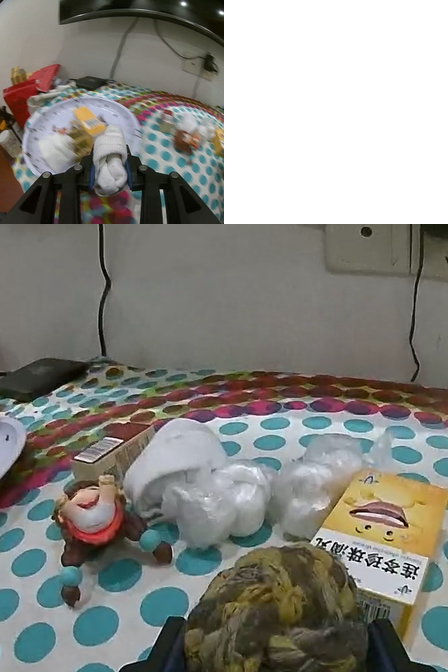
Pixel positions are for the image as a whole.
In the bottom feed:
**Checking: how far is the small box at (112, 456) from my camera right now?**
274 mm

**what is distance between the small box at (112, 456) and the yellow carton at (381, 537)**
183 mm

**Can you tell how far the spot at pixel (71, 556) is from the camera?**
197 mm

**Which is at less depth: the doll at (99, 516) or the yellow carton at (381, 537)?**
The yellow carton

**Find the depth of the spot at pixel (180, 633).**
105 mm

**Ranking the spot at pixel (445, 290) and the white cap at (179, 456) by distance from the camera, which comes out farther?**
The spot at pixel (445, 290)

